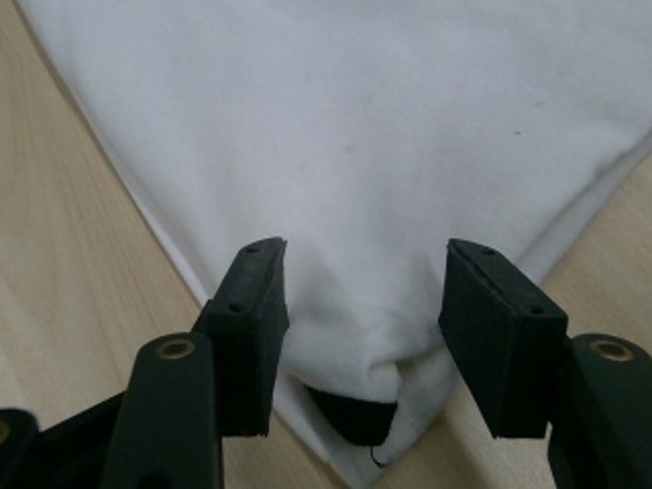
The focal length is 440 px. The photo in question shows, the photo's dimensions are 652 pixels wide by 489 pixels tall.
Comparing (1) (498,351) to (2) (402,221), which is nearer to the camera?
(1) (498,351)

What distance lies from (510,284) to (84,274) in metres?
0.110

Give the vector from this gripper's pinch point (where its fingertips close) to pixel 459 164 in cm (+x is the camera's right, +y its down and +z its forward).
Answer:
(3.2, -3.3, 2.0)

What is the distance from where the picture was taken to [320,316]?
0.315 feet

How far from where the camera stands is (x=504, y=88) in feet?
0.473

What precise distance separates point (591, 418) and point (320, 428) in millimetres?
55

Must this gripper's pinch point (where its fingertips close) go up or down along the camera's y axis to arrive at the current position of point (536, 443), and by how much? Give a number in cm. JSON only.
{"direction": "down", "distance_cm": 3.8}

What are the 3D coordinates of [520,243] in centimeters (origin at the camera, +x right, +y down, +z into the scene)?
(4.9, 0.0, 11.1)

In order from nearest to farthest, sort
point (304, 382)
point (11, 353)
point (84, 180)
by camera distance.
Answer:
point (304, 382) → point (11, 353) → point (84, 180)

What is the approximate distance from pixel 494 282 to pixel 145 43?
0.466ft

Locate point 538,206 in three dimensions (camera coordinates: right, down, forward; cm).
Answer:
(6.0, -1.1, 12.5)

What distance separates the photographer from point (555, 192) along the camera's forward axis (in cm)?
12.7

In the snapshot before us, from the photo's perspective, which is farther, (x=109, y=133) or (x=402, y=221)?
(x=109, y=133)

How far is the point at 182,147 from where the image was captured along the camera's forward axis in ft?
0.438

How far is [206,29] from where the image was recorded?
0.511 ft

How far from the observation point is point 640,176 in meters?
0.134

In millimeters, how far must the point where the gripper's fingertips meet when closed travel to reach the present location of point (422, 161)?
44

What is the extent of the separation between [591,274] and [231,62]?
129mm

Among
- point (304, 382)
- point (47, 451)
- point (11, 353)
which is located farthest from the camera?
point (11, 353)

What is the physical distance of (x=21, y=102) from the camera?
0.493 ft

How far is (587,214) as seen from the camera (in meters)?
0.128

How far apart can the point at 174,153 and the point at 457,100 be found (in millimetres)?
90

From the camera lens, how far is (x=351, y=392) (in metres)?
0.087

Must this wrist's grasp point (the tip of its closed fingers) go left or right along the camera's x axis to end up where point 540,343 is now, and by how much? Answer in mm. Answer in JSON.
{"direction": "right", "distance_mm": 25}

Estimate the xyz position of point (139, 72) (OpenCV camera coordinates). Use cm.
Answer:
(-6.2, -5.8, 14.7)

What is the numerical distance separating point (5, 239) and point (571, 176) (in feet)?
0.549

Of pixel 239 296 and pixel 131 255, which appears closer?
pixel 239 296
